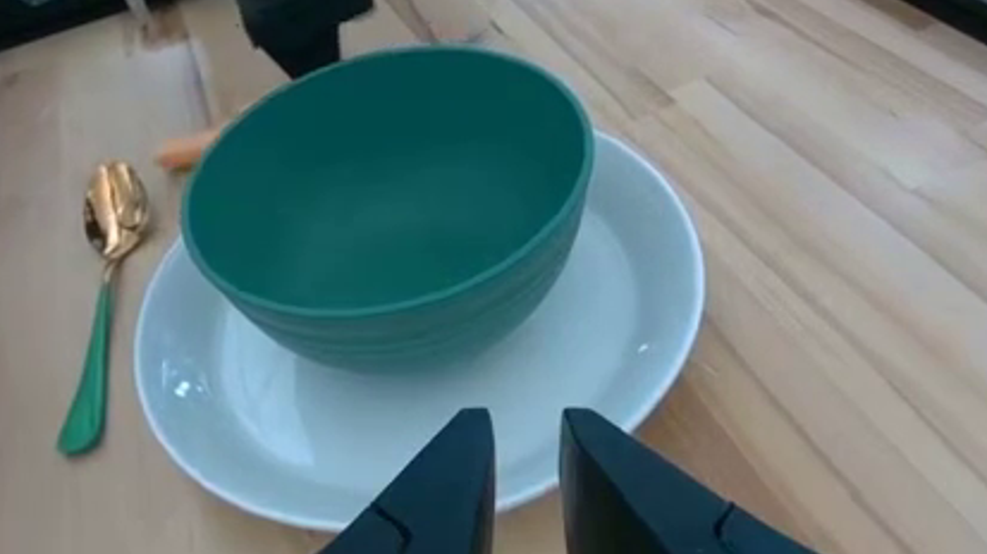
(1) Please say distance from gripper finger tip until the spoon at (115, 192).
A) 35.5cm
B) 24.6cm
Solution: A
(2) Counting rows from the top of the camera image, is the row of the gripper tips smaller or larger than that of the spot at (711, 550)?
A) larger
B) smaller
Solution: B
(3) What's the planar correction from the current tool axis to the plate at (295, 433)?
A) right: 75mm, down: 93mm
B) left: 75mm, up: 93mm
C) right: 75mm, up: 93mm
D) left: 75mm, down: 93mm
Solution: D
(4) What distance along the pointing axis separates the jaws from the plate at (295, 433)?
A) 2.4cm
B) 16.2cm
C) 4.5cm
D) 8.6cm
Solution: B
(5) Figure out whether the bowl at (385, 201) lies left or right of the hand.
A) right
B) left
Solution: B
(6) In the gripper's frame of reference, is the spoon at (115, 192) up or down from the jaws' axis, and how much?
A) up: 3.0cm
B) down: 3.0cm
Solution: B
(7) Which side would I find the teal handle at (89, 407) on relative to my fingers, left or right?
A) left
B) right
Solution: A
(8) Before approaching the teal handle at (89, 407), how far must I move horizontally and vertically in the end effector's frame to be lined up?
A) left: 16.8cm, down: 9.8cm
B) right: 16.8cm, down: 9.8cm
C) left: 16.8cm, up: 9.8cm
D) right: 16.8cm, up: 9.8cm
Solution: A
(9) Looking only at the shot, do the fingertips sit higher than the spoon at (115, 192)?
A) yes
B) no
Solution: B
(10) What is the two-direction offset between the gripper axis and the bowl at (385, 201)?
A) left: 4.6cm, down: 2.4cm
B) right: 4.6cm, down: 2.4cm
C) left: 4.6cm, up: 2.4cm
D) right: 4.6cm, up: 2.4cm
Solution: A
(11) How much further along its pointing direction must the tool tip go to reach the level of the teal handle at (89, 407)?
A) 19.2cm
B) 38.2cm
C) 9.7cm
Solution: A
